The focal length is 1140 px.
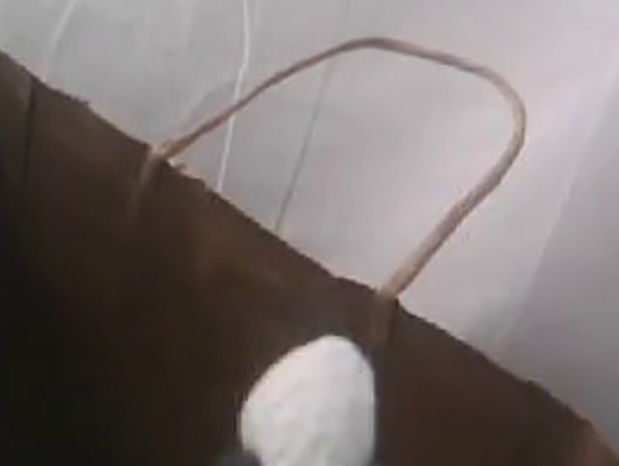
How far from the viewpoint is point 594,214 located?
56.6cm

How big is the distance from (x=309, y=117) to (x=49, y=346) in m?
0.350

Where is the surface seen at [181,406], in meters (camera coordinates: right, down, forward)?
(-0.033, 0.045, 0.293)

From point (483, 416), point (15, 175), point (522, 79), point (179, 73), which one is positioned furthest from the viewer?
point (179, 73)

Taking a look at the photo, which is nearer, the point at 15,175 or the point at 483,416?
the point at 483,416

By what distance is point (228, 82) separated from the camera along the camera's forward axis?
666 millimetres

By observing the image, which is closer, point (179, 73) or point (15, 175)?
point (15, 175)

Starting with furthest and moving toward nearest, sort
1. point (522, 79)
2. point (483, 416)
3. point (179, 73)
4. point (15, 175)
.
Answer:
point (179, 73) → point (522, 79) → point (15, 175) → point (483, 416)

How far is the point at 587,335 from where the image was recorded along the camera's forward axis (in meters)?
0.597

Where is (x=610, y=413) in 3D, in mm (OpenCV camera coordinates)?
(160, 96, 609)

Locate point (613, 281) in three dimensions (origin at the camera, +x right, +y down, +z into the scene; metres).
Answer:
(0.153, 0.024, 0.576)

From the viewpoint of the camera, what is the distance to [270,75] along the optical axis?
64.7cm

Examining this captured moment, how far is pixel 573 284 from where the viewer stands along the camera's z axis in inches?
23.20

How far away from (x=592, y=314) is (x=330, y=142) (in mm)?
171

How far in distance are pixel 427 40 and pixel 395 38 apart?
19 millimetres

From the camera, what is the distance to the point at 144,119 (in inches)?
28.27

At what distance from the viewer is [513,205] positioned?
591 millimetres

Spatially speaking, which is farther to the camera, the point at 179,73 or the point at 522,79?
the point at 179,73

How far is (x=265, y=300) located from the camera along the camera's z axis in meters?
0.255

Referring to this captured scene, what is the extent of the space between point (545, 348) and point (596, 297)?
4.6cm

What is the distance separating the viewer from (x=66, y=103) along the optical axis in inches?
10.34

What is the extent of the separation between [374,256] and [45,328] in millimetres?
364

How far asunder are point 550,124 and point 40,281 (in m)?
0.327
